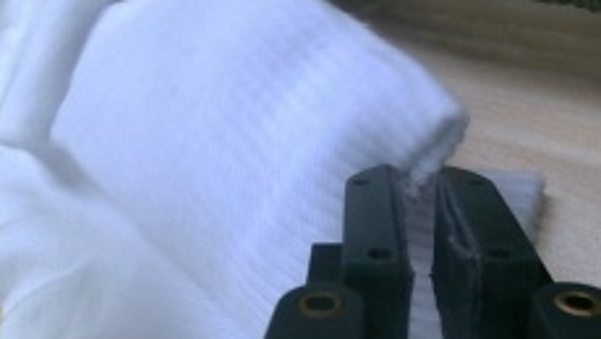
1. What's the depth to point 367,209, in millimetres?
Its depth is about 85 millimetres.
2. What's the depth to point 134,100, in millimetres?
Its depth is about 148 millimetres.
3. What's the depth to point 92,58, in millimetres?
Its depth is about 168 millimetres.
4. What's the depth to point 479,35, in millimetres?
Its depth is about 146 millimetres.
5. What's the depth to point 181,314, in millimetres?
Its depth is about 130 millimetres.
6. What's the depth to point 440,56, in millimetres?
Its depth is about 149 millimetres.
